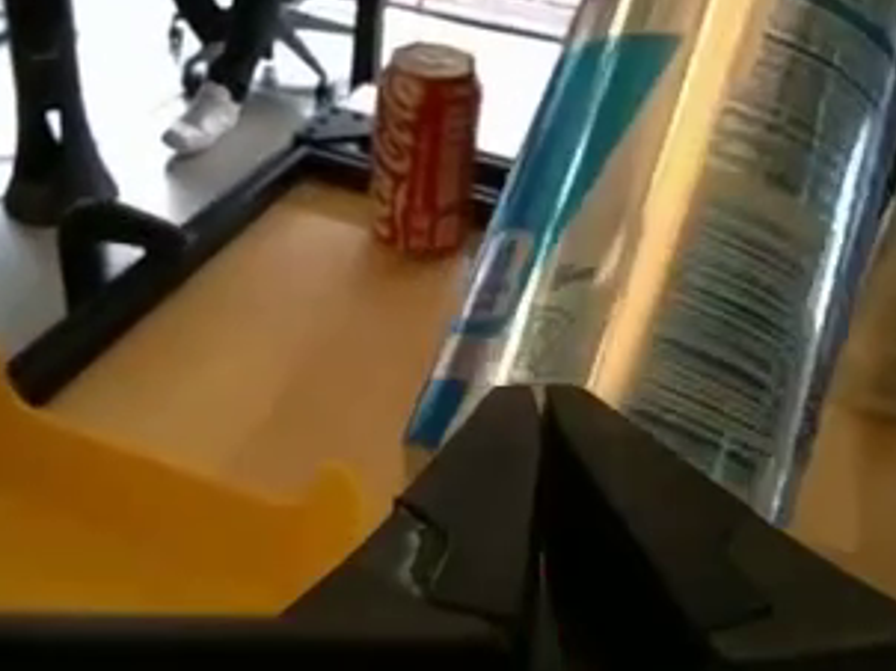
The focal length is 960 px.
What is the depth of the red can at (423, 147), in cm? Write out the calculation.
True size ~ 13.1 cm
Edges: (415, 254), (431, 47)
Size in the image = sqrt((431 - 415)**2 + (254 - 47)**2) = 208 px
Distance from the camera = focal length * true size / size in the image = 960 * 13.1 / 208 = 60.5 cm
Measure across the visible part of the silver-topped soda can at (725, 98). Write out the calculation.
True size ~ 4.6 cm
Edges: (566, 53), (891, 146)
Size in the image = sqrt((891 - 566)**2 + (146 - 53)**2) = 338 px
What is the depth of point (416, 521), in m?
0.071
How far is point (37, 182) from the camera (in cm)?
222.7
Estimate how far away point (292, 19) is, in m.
2.906
